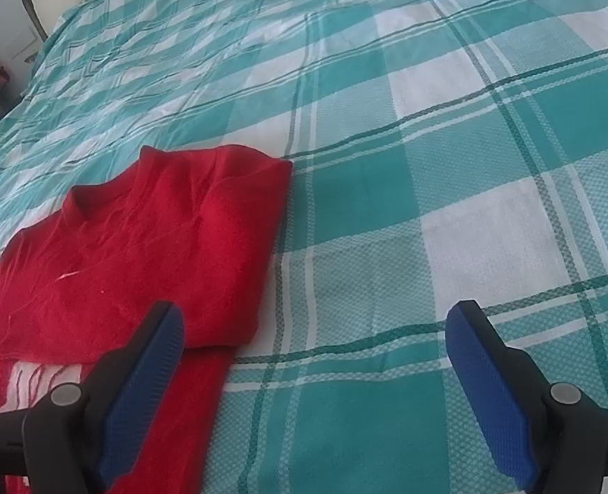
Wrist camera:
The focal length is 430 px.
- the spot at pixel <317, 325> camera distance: 25.3 cm
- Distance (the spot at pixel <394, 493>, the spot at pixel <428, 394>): 5.1 cm
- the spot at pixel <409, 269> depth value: 24.7 cm
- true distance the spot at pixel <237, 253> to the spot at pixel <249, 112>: 22.3 cm
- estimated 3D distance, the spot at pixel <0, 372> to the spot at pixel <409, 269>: 38.8 cm
